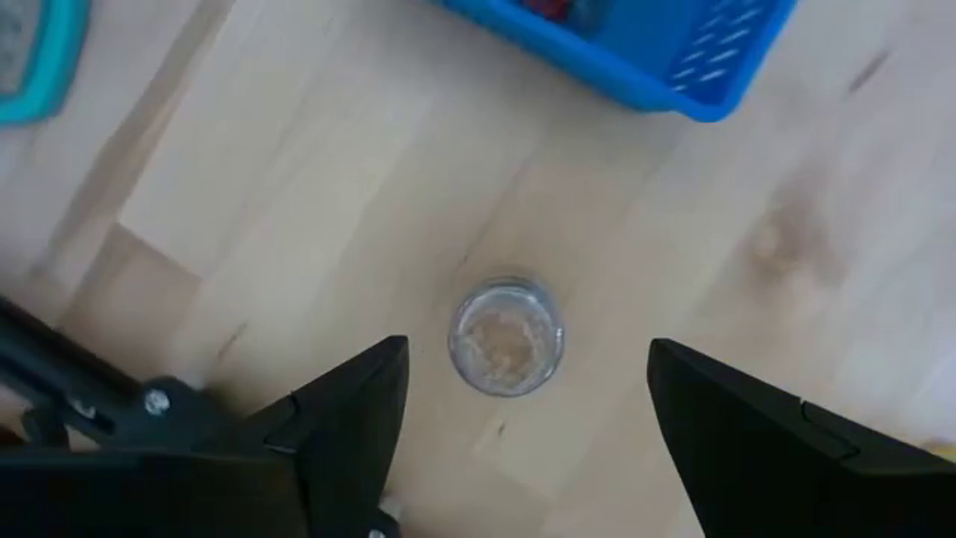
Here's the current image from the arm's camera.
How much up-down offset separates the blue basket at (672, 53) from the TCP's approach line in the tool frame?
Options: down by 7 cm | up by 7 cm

up by 7 cm

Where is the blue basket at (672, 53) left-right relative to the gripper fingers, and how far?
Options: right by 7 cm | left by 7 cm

right by 7 cm

